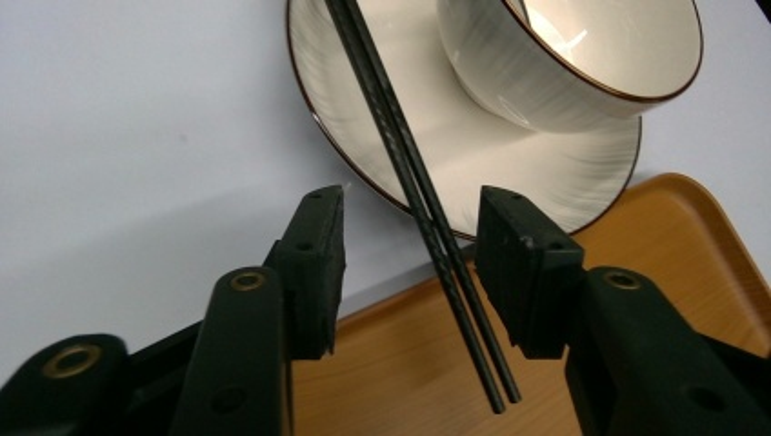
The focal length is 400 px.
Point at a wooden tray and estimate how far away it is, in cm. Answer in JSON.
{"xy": [395, 386], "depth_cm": 15.3}
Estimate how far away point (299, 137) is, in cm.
17.4
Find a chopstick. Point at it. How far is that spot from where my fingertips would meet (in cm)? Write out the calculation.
Where the fingertips would meet: pixel (420, 225), depth ≈ 11.2 cm
Chopstick: pixel (406, 158), depth ≈ 14.7 cm
Ahead = object depth - fingertip depth = 14.7 - 11.2 = 3.5 cm
Right of the fingertips ≈ -0.2 cm
Down from the fingertips ≈ -2.4 cm
Distance = sqrt(ahead^2 + right^2 + down^2) = sqrt(3.5^2 + (-0.2)^2 + (-2.4)^2) = 4.2 cm
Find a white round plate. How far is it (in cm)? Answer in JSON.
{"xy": [568, 169], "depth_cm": 20.3}
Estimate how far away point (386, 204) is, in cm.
17.8
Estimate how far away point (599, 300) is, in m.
0.068
